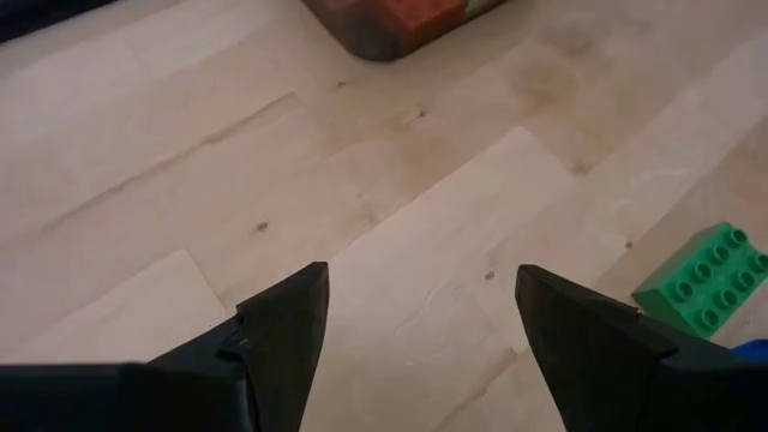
finger-to-green block at (x=703, y=279) gap: 0.171 metres
